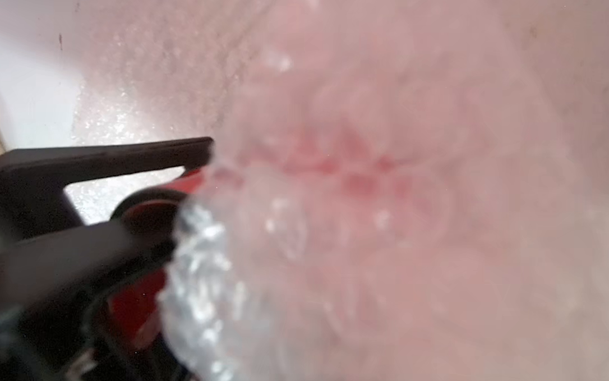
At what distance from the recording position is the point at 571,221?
0.12m

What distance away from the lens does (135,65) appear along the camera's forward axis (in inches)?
8.21

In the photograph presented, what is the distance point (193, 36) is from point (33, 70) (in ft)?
0.62

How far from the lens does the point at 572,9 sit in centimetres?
11.1

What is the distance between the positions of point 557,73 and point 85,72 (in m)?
0.26

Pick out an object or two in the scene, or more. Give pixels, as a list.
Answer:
- red mug [139,312]

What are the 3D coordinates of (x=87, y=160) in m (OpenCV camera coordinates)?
(-0.080, -0.010, 0.129)

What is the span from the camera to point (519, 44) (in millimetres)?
118

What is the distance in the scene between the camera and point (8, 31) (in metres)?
0.28

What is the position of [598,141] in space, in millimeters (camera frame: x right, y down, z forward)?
(82, -14, 117)

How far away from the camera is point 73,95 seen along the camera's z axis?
25.2 centimetres

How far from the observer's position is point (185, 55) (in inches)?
7.36

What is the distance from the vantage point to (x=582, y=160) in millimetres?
120

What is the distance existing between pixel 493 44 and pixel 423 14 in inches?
0.91
